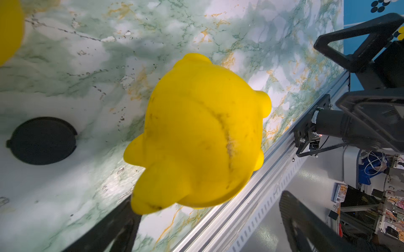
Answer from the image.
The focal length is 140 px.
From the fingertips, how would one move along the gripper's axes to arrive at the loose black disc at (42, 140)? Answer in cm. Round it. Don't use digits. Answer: Left thirteen centimetres / up two centimetres / forward three centimetres
